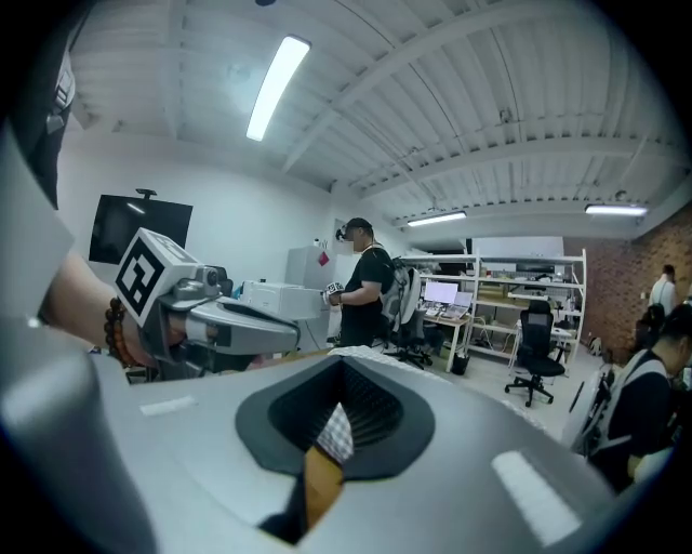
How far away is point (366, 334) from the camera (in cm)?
123.9
